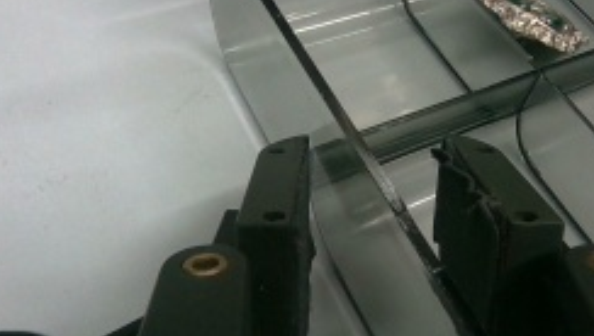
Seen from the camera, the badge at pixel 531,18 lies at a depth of 163 mm.
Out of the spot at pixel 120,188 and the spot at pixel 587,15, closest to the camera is the spot at pixel 120,188.
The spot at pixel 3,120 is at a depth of 134 mm.
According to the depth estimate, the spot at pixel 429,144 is 130 mm from the camera.
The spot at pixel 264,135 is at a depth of 137 mm.
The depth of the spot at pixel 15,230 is 118 mm.
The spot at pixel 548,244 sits 66 mm from the camera.
